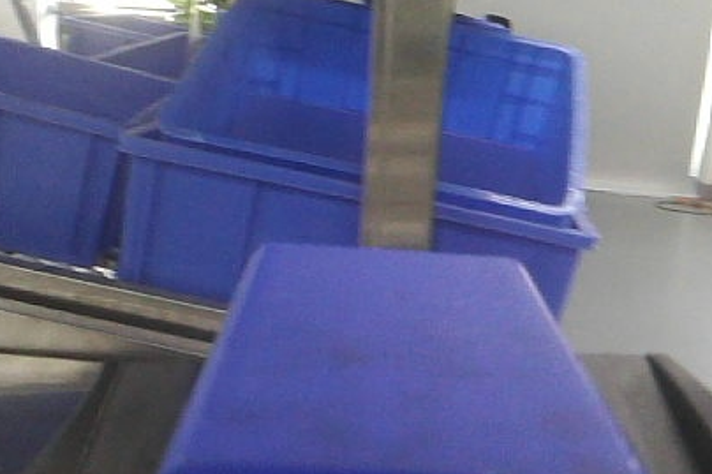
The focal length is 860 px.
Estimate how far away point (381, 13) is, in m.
0.672
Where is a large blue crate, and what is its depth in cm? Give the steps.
Position in the image: (399, 459)
Endpoints: (173, 438), (623, 438)
Span in the image = 623 - 173 = 450 px
Actual span ≈ 3.8 cm
Depth = focal length × actual span / span in the image = 860 × 3.8 / 450 = 7.3 cm
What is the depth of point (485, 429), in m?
0.076
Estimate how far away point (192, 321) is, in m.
0.812
